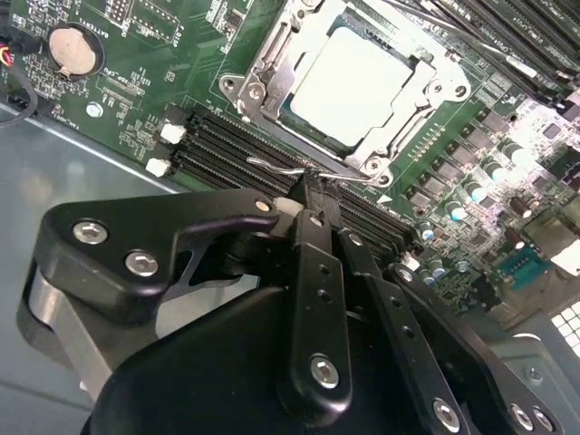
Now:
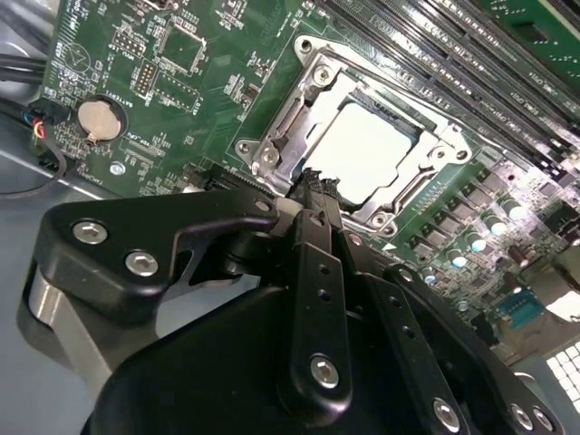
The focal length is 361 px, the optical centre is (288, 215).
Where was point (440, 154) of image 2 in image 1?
[438, 88]
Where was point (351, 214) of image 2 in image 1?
[343, 159]
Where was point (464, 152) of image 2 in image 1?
[463, 88]
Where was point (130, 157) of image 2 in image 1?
[108, 96]
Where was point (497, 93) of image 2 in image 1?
[500, 18]
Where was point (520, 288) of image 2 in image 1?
[523, 244]
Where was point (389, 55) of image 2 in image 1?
out of view
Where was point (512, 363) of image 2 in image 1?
[515, 324]
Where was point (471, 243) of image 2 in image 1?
[471, 192]
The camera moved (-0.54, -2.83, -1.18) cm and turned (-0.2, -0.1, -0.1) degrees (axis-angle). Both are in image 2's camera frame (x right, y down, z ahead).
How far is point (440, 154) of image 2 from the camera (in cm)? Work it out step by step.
Same point in image 1: (438, 88)
Lens distortion: small
Without the rotation = (438, 88) rotated by (0.2, 0.1, 0.1) degrees = (439, 87)
Disparity in y = 87 - 154 = -67 px
Pixels from centre = 87 - 215 = -128 px
Depth = (focal length * move down - pixels from centre * move ahead) / disparity = (361 * (-2.83) - (-128) * (-1.18)) / (-67) = (-1021.63 - 151.04) / (-67) = -1172.67 / (-67) = 17.5 cm
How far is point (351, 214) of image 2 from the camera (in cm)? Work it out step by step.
Same point in image 1: (343, 159)
Lens distortion: small
Without the rotation = (343, 159) rotated by (0.2, 0.1, 0.1) degrees = (344, 158)
Disparity in y = 158 - 214 = -56 px
Pixels from centre = 158 - 215 = -57 px
Depth = (focal length * move down - pixels from centre * move ahead) / disparity = (361 * (-2.83) - (-57) * (-1.18)) / (-56) = (-1021.63 - 67.26) / (-56) = -1088.89 / (-56) = 19.4 cm
